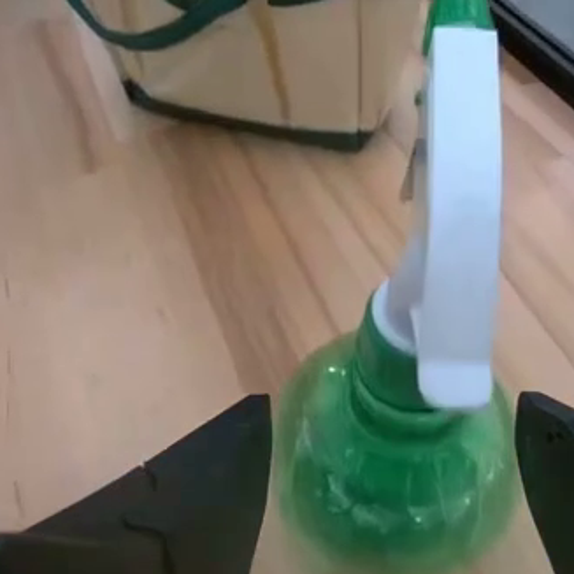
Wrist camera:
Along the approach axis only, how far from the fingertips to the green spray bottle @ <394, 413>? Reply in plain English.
The axial distance from the jaws to the green spray bottle @ <394, 413> is 1.3 inches.

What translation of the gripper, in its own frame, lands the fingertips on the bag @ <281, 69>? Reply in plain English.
The TCP reaches the bag @ <281, 69> after a tool-frame translation of 1.8 inches to the left, 2.9 inches up and 9.3 inches forward.

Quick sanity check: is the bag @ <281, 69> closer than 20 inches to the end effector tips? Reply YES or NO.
YES.

